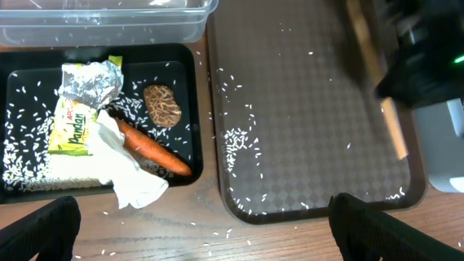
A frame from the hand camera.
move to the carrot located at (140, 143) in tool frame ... left by 8.2 cm; down by 11.0 cm; forward by 21.6 cm
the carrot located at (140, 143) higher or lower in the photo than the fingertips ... higher
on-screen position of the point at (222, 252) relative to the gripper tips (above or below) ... below
